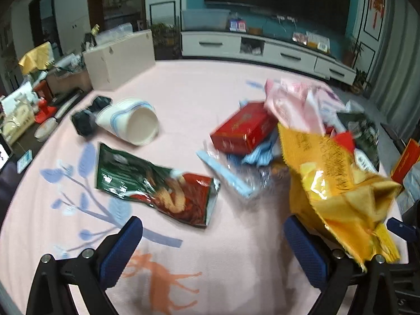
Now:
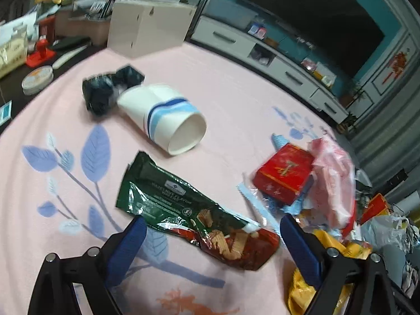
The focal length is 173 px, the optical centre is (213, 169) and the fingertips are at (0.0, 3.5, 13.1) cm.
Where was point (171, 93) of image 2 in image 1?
[130, 102]
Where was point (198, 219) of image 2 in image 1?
[146, 182]
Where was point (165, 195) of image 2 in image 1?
[123, 170]
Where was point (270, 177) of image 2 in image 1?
[222, 134]
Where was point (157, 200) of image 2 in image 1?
[120, 175]
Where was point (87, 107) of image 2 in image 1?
[78, 133]
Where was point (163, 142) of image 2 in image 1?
[125, 136]
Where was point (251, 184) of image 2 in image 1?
[213, 149]
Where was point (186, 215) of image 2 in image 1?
[140, 182]
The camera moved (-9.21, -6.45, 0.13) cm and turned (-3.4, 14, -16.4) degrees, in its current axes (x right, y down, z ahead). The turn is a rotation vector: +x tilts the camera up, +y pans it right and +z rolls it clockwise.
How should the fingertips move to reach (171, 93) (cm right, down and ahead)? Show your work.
Match in image 1: (130, 102)
Lens distortion: too large to triangulate
Estimated depth ~ 18.2 cm
Right of the camera ~ -4.8 cm
Down from the camera ~ -8.7 cm
Offset = (right, down, depth) - fingertips = (-4.8, -8.7, 18.2) - (0.0, 3.5, 13.1) = (-4.8, -12.2, 5.1) cm
If I closed now, would that point be between the fingertips? no
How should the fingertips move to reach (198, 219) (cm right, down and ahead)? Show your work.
Match in image 1: (146, 182)
Lens distortion: small
With the camera's turn undone = (146, 182) rotated by (3.4, -14, 16.4) degrees = (92, 144)
Disparity in x = 92 - 198 = -106 px
Pixels from centre = 92 - 213 = -121 px
Depth = (focal length * move right - pixels from centre * move ahead) / disparity = (173 * (-9.21) - (-121) * 0.13) / (-106) = (-1593.33 - (-15.73)) / (-106) = -1577.6 / (-106) = 14.9 cm
Right of the camera = (x - centre x) * depth / focal length = (198 - 213) * 14.9 / 173 = -1.3 cm
Down from the camera = (y - centre y) * depth / focal length = (219 - 169) * 14.9 / 173 = 4.3 cm
Offset = (right, down, depth) - fingertips = (-1.3, 4.3, 14.9) - (0.0, 3.5, 13.1) = (-1.3, 0.8, 1.8) cm
If I closed now, would that point be between the fingertips? maybe
